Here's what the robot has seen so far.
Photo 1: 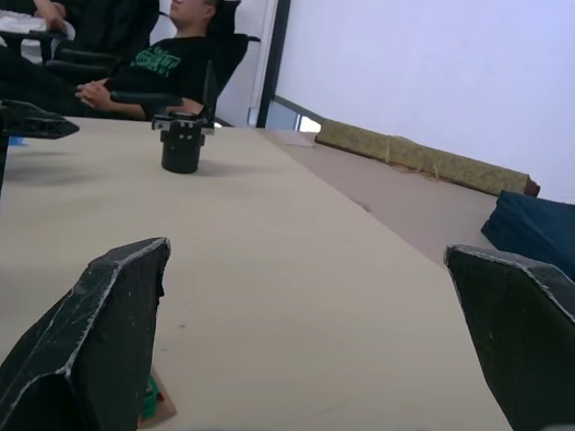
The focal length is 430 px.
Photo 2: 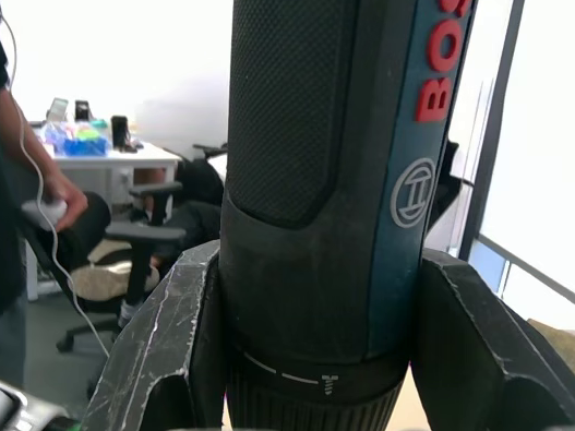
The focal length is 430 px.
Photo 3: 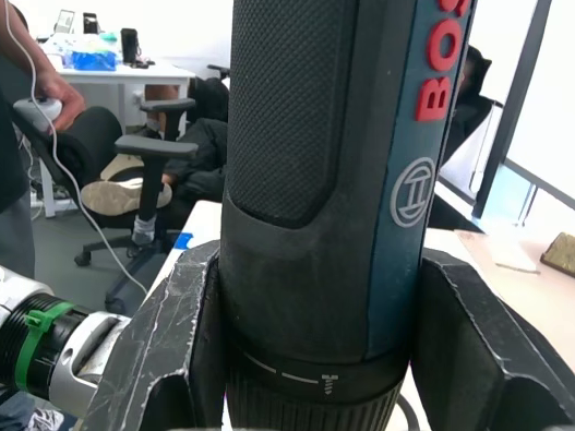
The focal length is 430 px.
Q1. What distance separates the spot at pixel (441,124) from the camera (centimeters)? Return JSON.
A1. {"value_cm": 6.3}

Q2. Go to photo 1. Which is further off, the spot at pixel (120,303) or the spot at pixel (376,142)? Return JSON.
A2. {"value": "spot at pixel (376,142)"}

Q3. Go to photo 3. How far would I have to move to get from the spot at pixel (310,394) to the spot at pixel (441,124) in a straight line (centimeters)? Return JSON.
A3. {"value_cm": 4.9}

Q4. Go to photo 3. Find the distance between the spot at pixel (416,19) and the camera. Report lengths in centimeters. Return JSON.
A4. {"value_cm": 5.5}

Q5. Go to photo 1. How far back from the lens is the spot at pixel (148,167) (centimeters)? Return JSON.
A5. {"value_cm": 52.6}

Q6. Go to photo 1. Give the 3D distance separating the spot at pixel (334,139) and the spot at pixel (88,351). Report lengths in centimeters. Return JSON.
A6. {"value_cm": 76.5}

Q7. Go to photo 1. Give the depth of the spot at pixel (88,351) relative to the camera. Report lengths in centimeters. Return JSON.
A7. {"value_cm": 6.3}

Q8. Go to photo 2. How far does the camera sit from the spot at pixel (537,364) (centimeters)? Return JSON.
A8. {"value_cm": 5.9}

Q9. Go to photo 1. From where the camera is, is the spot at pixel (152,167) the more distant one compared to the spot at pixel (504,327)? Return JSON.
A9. {"value": true}

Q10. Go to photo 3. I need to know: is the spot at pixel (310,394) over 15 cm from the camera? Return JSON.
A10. {"value": false}

